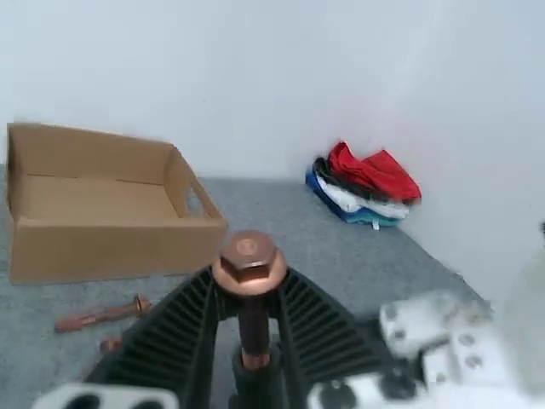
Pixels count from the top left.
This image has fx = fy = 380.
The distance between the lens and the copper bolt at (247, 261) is 4.5 inches.
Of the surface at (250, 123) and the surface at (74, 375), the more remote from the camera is the surface at (250, 123).
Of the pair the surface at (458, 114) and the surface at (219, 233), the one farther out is the surface at (458, 114).
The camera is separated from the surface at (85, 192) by 18.3 inches.
